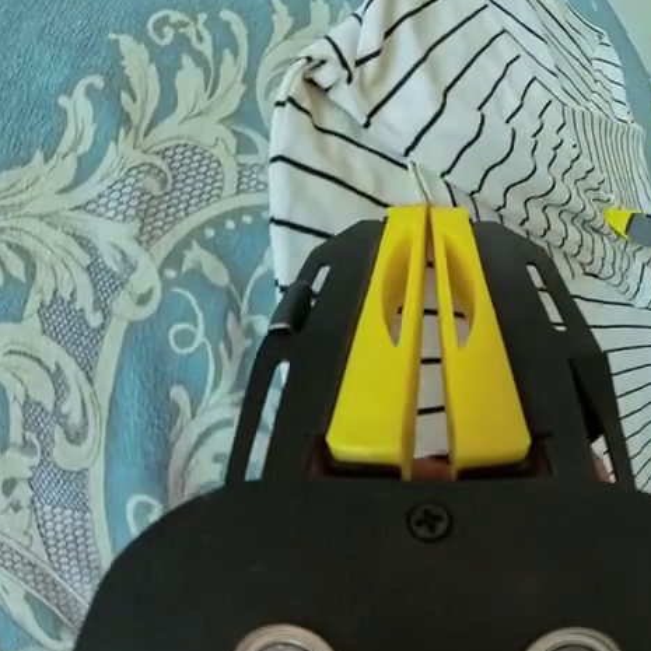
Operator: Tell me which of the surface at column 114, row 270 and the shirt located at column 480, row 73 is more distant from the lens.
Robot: The shirt located at column 480, row 73
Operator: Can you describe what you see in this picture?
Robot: My black gripper with yellow fingers is over a white garment with black stripes, which lies on a blue fabric with a pale scrolling leaf pattern.
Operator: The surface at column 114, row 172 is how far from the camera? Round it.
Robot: Approximately 0.19 m
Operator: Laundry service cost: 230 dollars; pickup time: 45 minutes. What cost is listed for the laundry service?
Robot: The laundry service costs 230 dollars.
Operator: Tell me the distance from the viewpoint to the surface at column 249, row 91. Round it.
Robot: Approximately 0.23 m
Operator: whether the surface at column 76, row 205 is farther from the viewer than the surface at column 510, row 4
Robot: No
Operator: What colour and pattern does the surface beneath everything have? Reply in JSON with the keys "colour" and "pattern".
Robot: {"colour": "blue", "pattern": "pale leafy scrolls"}
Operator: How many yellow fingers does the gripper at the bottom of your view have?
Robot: It has two yellow fingers.
